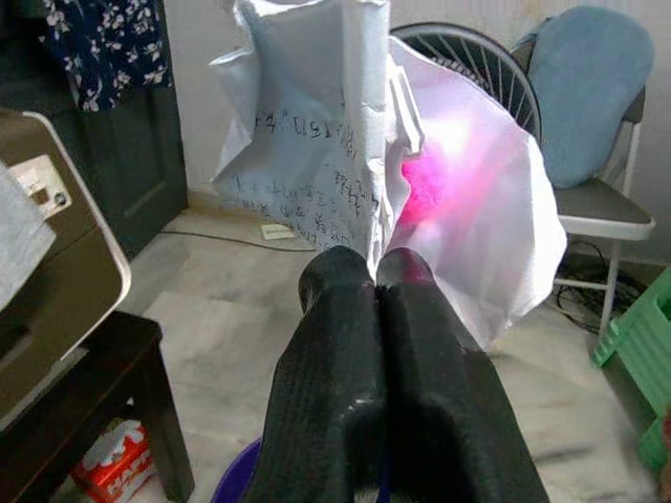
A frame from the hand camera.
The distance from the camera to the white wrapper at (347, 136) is 10.7 centimetres.
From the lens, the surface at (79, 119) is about 103.5 centimetres away.
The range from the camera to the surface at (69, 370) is 50.7 centimetres.
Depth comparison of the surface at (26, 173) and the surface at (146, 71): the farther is the surface at (146, 71).
